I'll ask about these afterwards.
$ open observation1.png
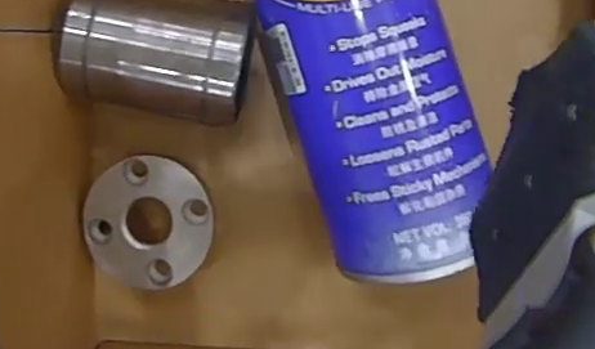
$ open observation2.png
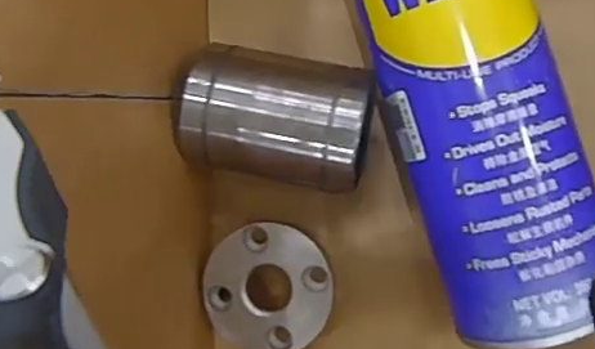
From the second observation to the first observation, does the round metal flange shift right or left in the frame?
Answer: Left
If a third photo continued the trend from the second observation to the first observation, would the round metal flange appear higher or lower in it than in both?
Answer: Higher
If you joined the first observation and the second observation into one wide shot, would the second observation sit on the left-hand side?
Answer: Yes
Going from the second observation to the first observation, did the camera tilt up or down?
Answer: Down
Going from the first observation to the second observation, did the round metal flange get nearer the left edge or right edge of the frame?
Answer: Right edge
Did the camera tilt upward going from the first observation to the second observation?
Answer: Yes
